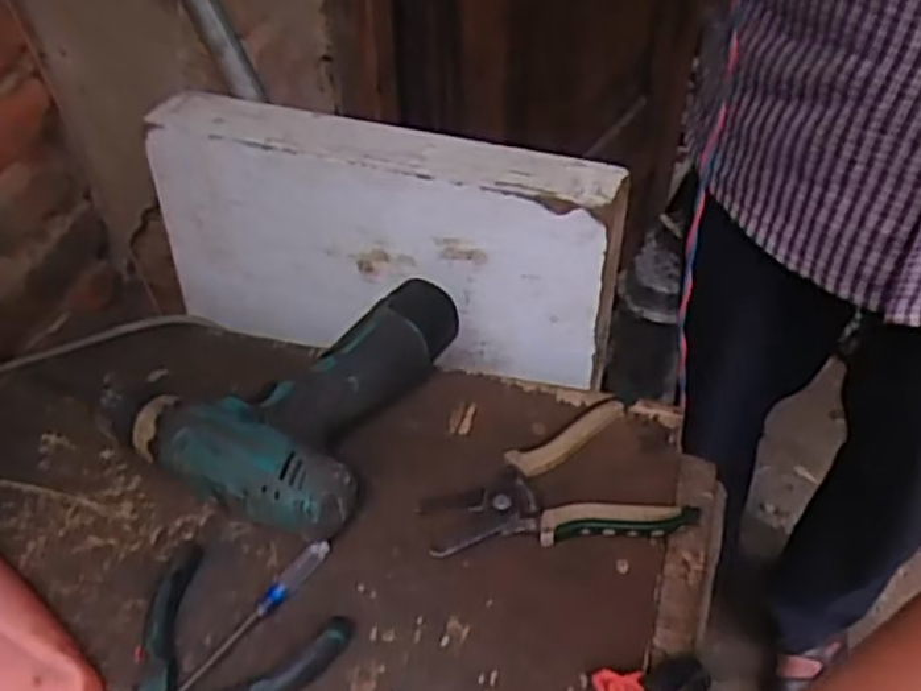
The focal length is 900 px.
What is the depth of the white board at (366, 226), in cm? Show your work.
Edge pixels: (159, 202), (616, 282)
True span parallel to the image plane: about 36.1 cm
Span in the image = sqrt((616 - 159)^2 + (282 - 202)^2) = 464 px
Distance from the camera = focal length * true span / span in the image = 900 * 36.1 / 464 = 70.0 cm
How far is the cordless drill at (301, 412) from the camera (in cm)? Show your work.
Edge pixels: (104, 430), (459, 319)
True span parallel to the image plane: about 24.6 cm
Span in the image = sqrt((459 - 104)^2 + (430 - 319)^2) = 372 px
Distance from the camera = focal length * true span / span in the image = 900 * 24.6 / 372 = 59.5 cm
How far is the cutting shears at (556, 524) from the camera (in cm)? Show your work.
Edge pixels: (423, 512), (625, 401)
True span parallel to the image plane: about 14.3 cm
Span in the image = sqrt((625 - 423)^2 + (512 - 401)^2) = 230 px
Distance from the camera = focal length * true span / span in the image = 900 * 14.3 / 230 = 56.0 cm
